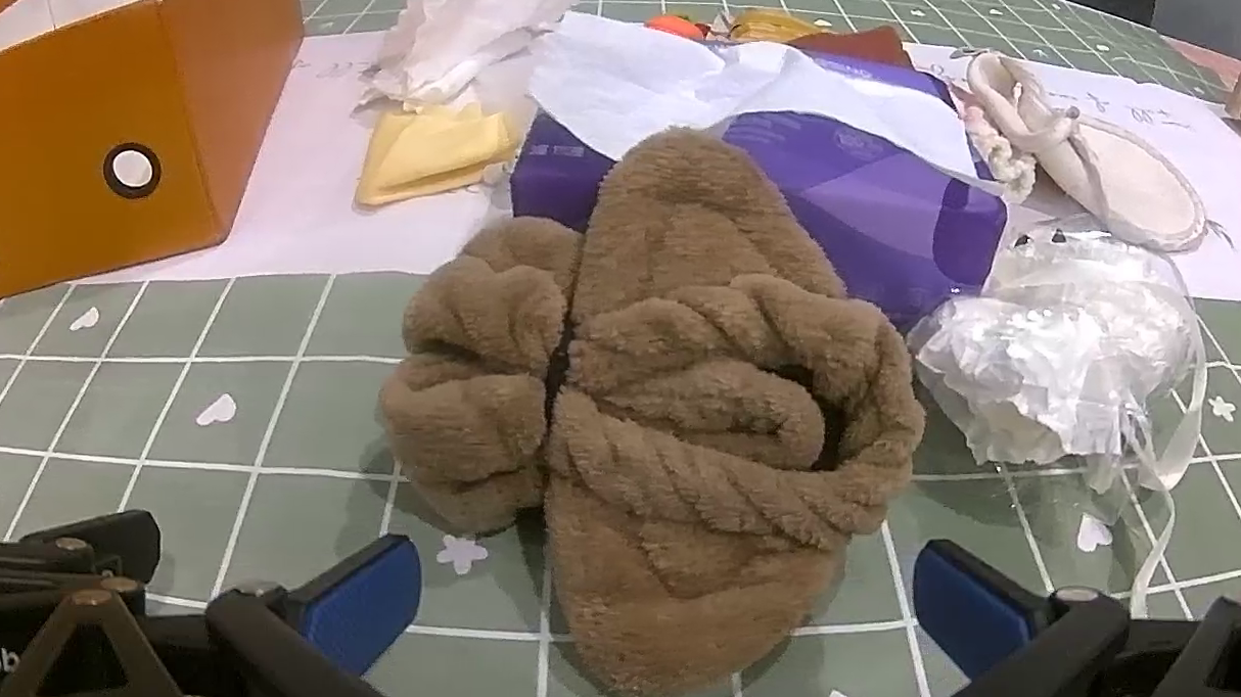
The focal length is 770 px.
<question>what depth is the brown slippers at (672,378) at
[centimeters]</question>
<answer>18.4 cm</answer>
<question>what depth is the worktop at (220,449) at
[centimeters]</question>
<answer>22.8 cm</answer>
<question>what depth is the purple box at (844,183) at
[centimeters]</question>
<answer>21.6 cm</answer>
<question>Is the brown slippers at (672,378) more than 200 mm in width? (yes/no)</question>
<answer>no</answer>
